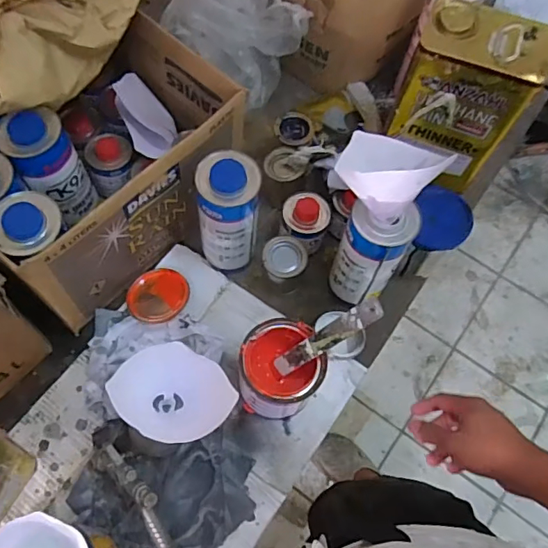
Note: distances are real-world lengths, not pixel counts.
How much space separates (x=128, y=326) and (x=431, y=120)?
0.538 meters

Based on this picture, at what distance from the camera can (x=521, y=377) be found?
1456 mm

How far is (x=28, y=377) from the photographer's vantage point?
0.688m

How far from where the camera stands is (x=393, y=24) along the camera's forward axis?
0.847 m

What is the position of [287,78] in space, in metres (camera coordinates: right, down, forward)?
(0.023, -0.362, 0.954)

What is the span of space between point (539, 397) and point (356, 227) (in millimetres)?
1126

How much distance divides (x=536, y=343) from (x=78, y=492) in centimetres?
138.5

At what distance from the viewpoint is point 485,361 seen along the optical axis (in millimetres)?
1471

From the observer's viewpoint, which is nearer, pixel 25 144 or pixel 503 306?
pixel 25 144

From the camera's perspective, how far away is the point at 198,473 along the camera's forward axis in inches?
25.00

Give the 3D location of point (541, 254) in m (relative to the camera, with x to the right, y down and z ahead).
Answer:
(0.850, -0.059, 1.654)

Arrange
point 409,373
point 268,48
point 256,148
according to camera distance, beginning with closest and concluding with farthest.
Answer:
point 268,48
point 256,148
point 409,373

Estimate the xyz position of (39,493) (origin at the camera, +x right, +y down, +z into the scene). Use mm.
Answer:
(-308, 289, 617)

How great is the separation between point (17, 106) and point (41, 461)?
17.98 inches

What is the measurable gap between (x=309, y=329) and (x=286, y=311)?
0.163 metres

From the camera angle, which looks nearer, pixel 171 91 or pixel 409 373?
pixel 171 91

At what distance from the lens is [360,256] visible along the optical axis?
0.651 meters

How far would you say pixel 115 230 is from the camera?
2.043ft

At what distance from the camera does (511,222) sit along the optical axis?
1.688m

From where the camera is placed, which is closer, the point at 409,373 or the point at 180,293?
the point at 180,293

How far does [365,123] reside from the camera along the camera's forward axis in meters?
0.868

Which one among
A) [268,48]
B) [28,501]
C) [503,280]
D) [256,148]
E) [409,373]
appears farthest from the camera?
[503,280]

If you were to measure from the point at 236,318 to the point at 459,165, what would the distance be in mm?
424
